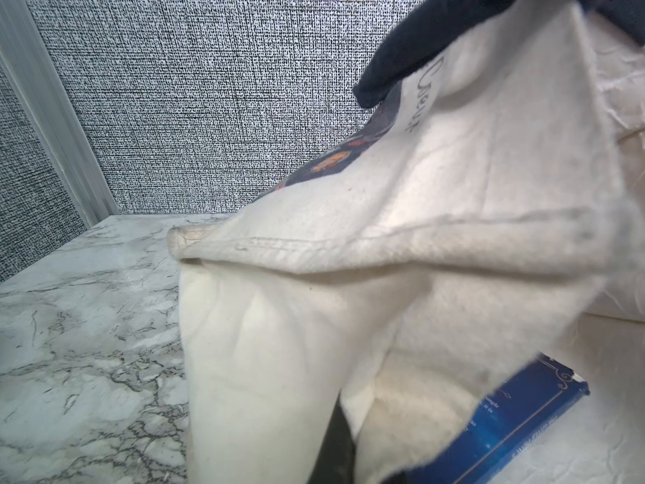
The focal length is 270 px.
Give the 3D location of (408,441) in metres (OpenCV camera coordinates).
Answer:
(0.021, 0.046, 0.063)

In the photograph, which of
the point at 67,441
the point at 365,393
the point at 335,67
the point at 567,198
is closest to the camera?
the point at 567,198

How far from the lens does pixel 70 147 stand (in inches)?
19.97

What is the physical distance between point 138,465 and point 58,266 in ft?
1.075

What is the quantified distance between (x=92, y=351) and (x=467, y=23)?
0.351 meters

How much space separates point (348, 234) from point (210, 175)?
50.6cm

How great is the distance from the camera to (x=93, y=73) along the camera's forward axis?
470 mm

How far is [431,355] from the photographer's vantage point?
0.064 meters

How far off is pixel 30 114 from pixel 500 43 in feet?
2.122

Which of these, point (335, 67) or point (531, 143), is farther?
point (335, 67)

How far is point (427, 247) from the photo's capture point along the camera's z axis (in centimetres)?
6.5

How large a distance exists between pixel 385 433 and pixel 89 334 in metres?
0.329

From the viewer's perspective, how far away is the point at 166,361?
9.98 inches

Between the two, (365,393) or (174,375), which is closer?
(365,393)

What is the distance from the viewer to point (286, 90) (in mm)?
465

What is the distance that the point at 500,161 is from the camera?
0.061 m

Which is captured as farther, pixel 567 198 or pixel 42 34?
pixel 42 34

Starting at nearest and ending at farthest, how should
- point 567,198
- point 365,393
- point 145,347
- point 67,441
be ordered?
point 567,198 < point 365,393 < point 67,441 < point 145,347

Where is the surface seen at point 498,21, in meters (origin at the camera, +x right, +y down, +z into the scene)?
(0.048, -0.057, 0.070)

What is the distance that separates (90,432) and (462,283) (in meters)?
0.273

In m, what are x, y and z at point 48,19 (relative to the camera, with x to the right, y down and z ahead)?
(-0.391, -0.300, 0.439)

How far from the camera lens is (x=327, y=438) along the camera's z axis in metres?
0.067

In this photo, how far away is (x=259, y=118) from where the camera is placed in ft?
1.598
